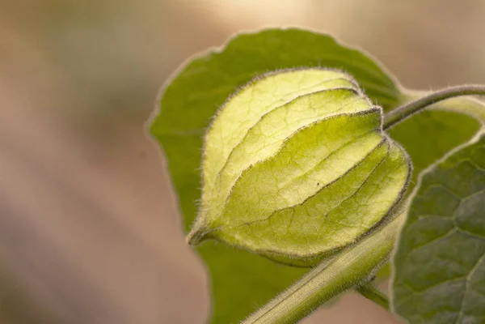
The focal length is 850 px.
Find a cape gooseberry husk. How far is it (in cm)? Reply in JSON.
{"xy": [297, 167], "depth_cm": 13.8}
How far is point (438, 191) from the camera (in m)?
0.120
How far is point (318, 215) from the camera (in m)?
0.136
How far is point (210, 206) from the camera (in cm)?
14.5
